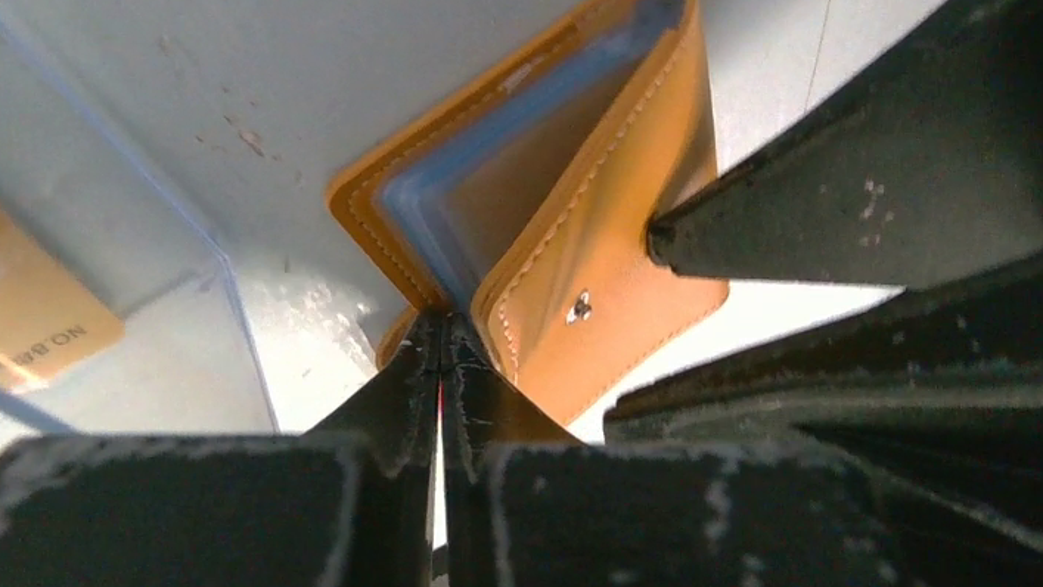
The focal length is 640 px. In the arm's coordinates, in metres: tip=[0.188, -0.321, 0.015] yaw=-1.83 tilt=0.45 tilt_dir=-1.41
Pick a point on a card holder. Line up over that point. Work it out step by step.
Card holder: pixel (493, 207)
Going straight down, the gripper lands at: (430, 305)
Offset right in the picture ~ 0.011 m
Offset up in the picture ~ 0.033 m
Picture right, in the arm's axes = (cos(yaw), sin(yaw)) = (cos(-1.83), sin(-1.83)) = (-0.256, -0.967)
Picture up, in the arm's axes = (-sin(yaw), cos(yaw)) = (0.967, -0.256)
Move = offset right * picture right + offset up * picture up = 0.011 * (-0.256, -0.967) + 0.033 * (0.967, -0.256) = (0.029, -0.019) m
Goal = tip + move = (0.188, -0.321) + (0.029, -0.019) = (0.217, -0.340) m
Distance to move = sqrt(0.029**2 + (-0.019)**2) = 0.035 m
Lined up to begin with (within 0.02 m)? 0.035 >= 0.02, so no
